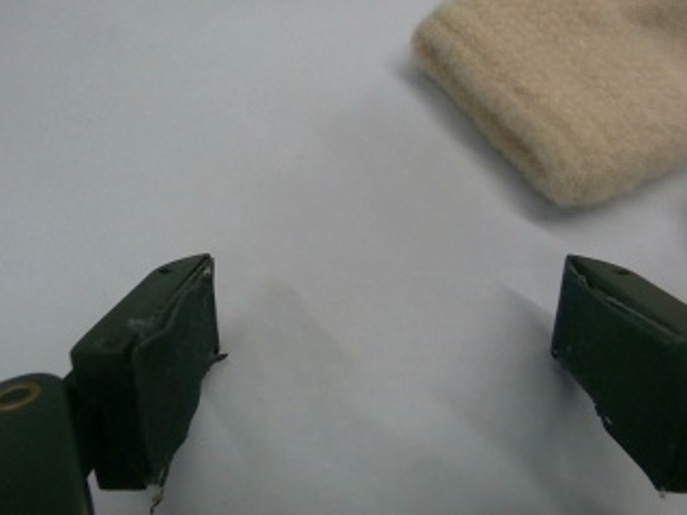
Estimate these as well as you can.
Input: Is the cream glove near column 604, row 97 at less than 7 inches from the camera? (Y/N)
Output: Y
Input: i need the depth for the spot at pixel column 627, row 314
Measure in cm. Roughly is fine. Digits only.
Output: 7
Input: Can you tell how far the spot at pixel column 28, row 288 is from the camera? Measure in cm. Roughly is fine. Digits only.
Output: 11
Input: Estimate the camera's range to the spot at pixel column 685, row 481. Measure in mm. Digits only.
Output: 62
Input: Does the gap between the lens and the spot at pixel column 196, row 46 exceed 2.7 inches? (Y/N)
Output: Y
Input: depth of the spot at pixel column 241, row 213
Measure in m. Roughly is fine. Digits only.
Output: 0.12
